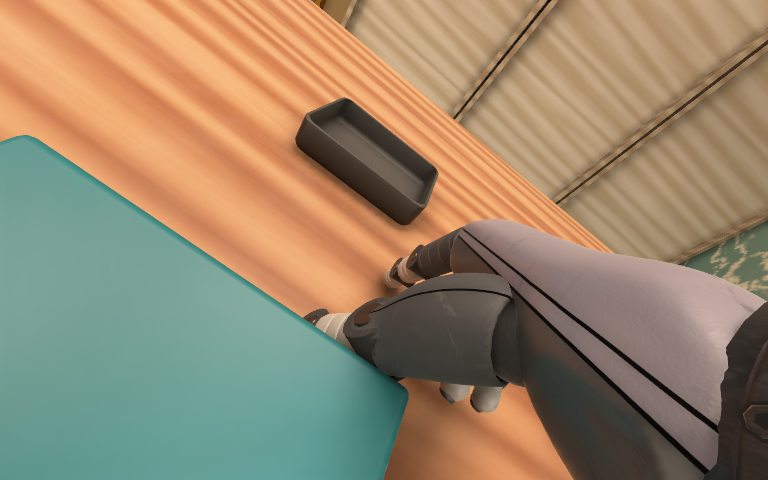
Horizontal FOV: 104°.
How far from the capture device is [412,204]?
244 millimetres

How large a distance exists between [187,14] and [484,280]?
0.367 metres

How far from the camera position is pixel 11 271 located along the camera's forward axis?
65 mm

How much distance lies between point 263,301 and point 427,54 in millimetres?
1099

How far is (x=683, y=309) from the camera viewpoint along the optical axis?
45 millimetres

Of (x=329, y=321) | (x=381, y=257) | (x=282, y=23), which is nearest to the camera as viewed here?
(x=329, y=321)

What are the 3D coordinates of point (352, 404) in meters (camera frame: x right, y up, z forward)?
(-0.009, -0.046, 0.084)

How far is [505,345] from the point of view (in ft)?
0.227

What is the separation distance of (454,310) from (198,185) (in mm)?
165

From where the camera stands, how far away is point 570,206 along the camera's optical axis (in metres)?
1.113

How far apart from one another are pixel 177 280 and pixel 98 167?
0.119 meters

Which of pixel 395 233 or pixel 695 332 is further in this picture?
pixel 395 233

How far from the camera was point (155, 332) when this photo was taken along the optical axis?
0.071 metres

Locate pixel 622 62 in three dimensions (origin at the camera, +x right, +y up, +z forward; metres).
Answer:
(0.673, 0.501, 0.858)

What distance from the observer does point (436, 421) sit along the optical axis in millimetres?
165

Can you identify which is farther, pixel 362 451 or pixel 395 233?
pixel 395 233

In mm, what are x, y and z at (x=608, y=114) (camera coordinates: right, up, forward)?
(688, 385, 932)

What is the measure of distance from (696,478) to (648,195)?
4.314ft

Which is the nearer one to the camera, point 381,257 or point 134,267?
point 134,267

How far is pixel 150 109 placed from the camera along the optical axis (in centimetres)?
18.9

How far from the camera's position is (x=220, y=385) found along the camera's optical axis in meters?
0.072

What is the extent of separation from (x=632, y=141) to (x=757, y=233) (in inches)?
19.41

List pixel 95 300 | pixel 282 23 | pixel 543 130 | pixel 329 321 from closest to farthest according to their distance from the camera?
1. pixel 95 300
2. pixel 329 321
3. pixel 282 23
4. pixel 543 130
